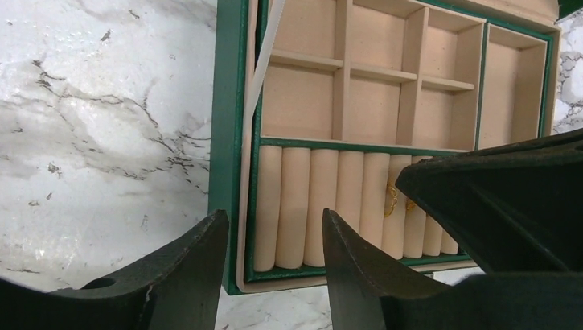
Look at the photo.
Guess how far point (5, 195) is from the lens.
17.3 cm

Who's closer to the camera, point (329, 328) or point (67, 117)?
Point (67, 117)

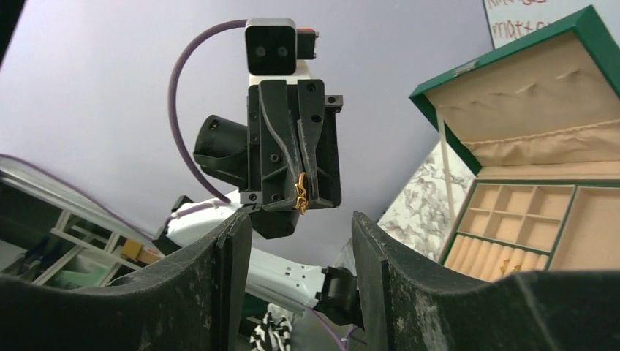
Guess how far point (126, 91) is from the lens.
71.2 cm

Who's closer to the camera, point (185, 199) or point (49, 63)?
Point (185, 199)

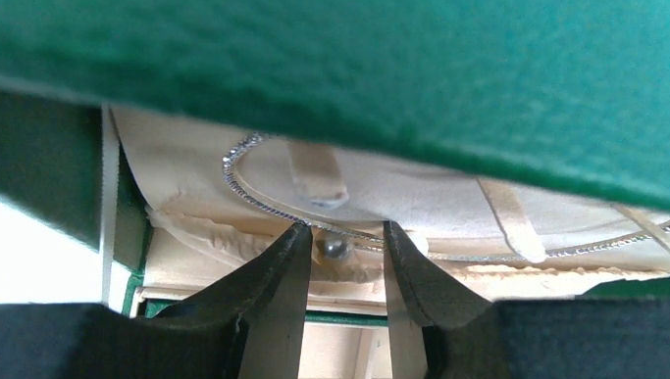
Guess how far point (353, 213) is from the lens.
12.7 cm

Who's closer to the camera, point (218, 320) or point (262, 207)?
Point (218, 320)

